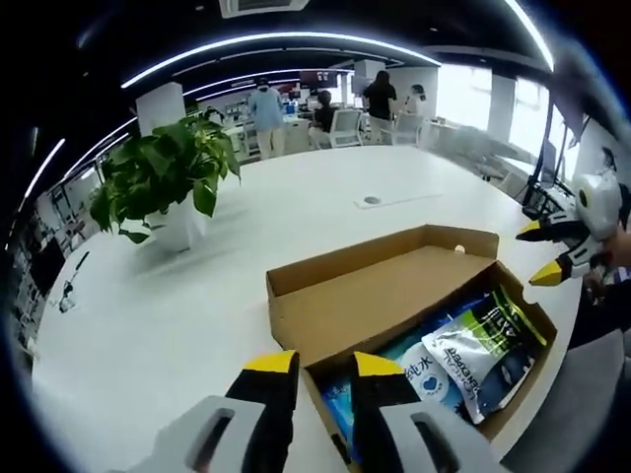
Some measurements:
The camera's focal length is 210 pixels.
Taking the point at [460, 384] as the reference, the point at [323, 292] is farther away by 13.6 centimetres.
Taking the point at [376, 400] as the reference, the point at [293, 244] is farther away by 33.7 centimetres.
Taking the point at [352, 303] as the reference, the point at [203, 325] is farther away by 3.9 centimetres.
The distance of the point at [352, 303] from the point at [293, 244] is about 20.8 centimetres.
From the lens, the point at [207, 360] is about 23.1 centimetres away.
